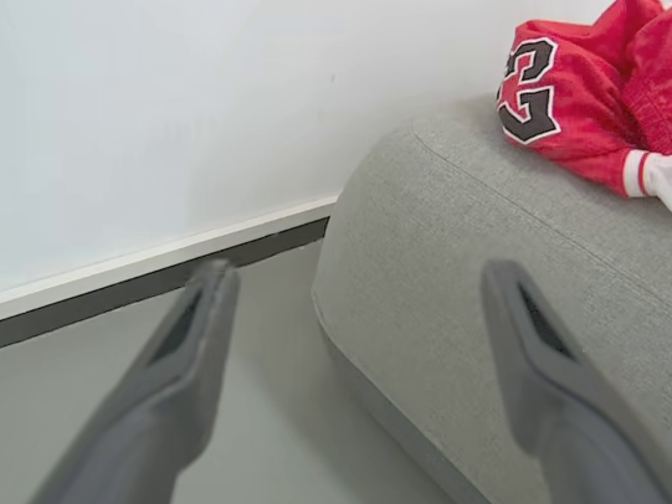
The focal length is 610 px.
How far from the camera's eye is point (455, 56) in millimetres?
884

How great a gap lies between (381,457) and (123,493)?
0.605 m

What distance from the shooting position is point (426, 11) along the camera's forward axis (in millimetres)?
784

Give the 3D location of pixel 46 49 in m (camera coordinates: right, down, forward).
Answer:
(-0.243, -0.171, 0.502)

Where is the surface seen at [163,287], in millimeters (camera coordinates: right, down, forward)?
(-212, 43, 750)

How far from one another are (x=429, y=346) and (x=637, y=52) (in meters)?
0.275

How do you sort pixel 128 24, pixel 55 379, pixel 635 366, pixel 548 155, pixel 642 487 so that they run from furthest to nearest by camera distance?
pixel 55 379 → pixel 128 24 → pixel 548 155 → pixel 635 366 → pixel 642 487

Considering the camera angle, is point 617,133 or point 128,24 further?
point 128,24

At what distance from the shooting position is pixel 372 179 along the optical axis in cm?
52.7

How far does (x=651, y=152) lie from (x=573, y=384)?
39.9 centimetres

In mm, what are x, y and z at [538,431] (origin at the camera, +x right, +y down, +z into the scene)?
(28, 24, 82)

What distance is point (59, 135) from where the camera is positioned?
1.822 ft

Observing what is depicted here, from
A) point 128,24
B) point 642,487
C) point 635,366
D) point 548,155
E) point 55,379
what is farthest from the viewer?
point 55,379

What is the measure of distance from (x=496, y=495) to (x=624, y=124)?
1.010 ft

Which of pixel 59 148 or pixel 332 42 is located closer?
pixel 59 148

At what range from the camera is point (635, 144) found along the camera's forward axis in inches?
17.03

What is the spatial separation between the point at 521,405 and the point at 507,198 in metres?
0.384

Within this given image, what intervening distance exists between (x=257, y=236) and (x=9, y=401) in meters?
0.349

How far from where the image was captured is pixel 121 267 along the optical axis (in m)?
0.683

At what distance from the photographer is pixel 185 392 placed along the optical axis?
0.266 ft

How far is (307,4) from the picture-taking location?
0.652m

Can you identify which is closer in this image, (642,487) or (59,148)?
(642,487)

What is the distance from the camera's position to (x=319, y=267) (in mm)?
604
